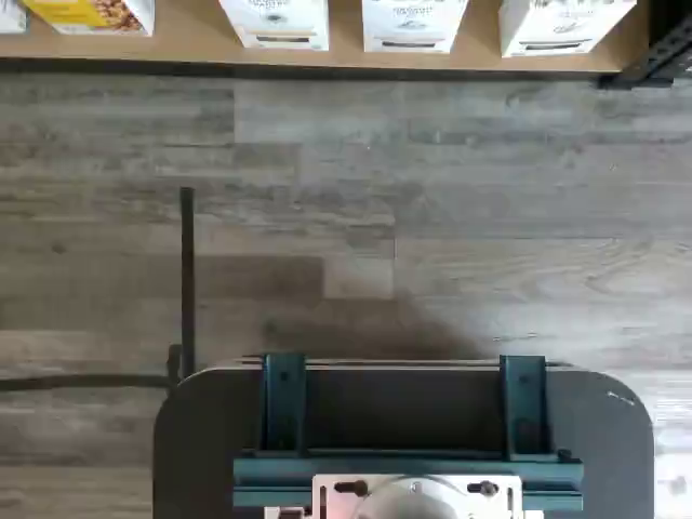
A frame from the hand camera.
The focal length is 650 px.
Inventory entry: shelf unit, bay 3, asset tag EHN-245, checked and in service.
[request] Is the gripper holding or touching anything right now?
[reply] No gripper fingers are clearly visible, and nothing appears to be held.
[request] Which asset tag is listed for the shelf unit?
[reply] The asset tag listed is EHN-245.
[request] Between the surface at [397, 273] and the dark teal-bracketed mount seen at [406, 434], how far is it? Use cm. Use a full sentence.
[reply] From the dark teal-bracketed mount seen at [406, 434] to the surface at [397, 273] it is 37.8 centimeters.
[request] depth from camera for the dark teal-bracketed mount seen at [406, 434]
Use cm. Use a full sentence.
[reply] The distance between the lens and the dark teal-bracketed mount seen at [406, 434] is 64.5 centimeters.
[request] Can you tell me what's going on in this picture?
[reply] Looking down at a grey wood-look floor, the photo shows a shelf with several boxes along the top and a dark rounded platform with metal brackets at the bottom.
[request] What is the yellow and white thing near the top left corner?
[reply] It is a box with a food picture printed on it, sitting on the shelf.
